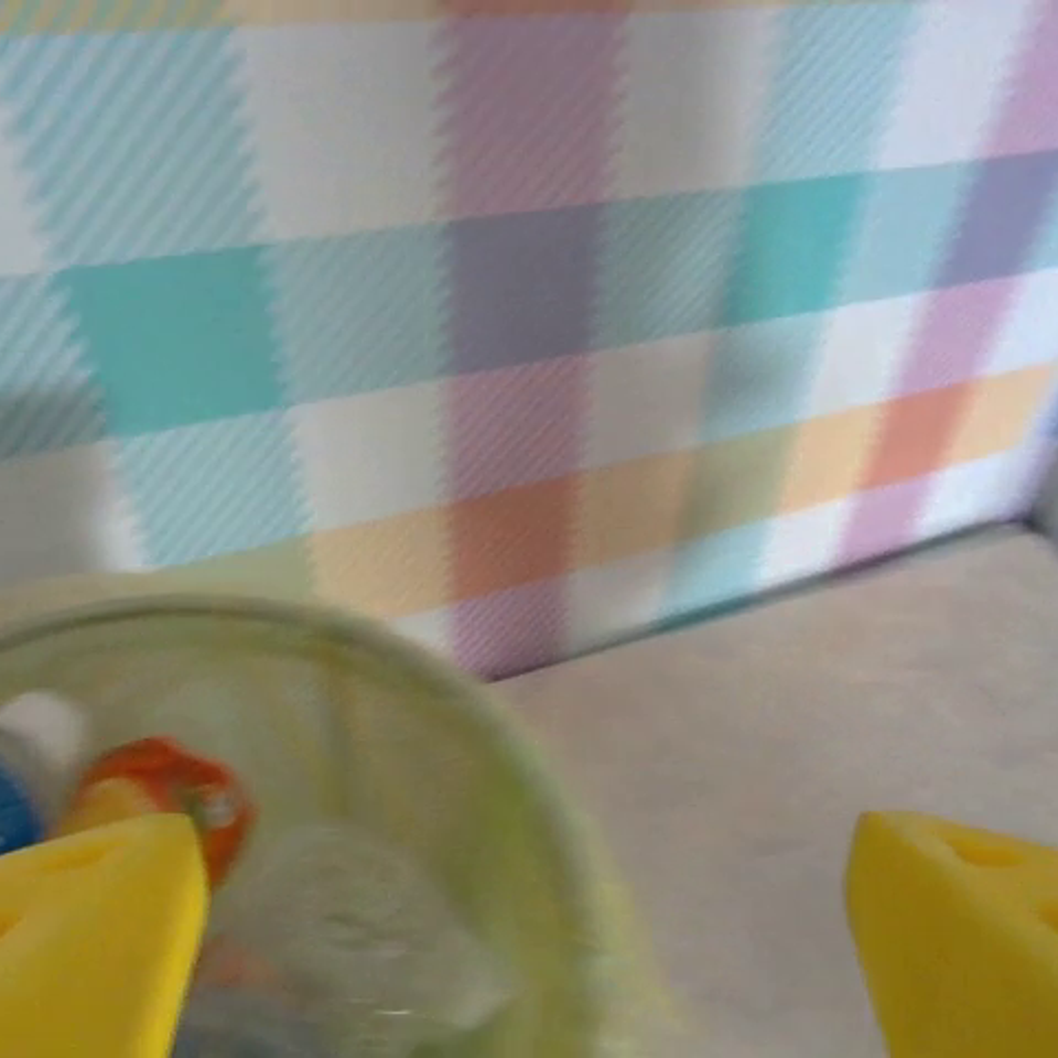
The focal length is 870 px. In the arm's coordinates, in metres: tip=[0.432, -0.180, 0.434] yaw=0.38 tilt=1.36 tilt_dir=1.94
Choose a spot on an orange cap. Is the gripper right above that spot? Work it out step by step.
Orange cap: pixel (173, 796)
Where the gripper would land: below the image
Offset right in the image ≈ -0.113 m
Offset up in the image ≈ 0.130 m
Image right, in the arm's axes = (cos(yaw), sin(yaw)) = (cos(0.38), sin(0.38)) = (0.929, 0.371)
Image up, in the arm's axes = (-sin(yaw), cos(yaw)) = (-0.371, 0.929)
Move = offset right · image right + offset up · image up = -0.113 · (0.929, 0.371) + 0.130 · (-0.371, 0.929) = (-0.153, 0.079) m
Goal = tip + move = (0.432, -0.180) + (-0.153, 0.079) = (0.279, -0.101) m
Distance to move = √((-0.153)² + 0.079²) = 0.172 m
Lined up (within 0.02 m)? 0.172 ≥ 0.02, so no
